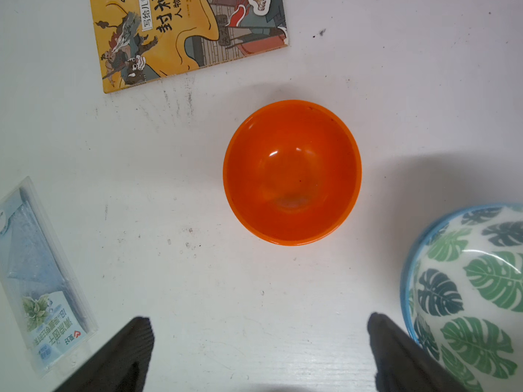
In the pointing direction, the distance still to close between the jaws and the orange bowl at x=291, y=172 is 0.164 meters.
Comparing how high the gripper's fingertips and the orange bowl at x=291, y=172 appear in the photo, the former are lower.
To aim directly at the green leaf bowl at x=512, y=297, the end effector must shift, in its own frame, down.
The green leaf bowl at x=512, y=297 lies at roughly 0.190 meters from the camera.
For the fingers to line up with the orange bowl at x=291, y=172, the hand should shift 0.031 meters right.
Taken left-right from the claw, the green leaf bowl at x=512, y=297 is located 0.193 meters right.
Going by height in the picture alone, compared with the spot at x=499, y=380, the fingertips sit higher.
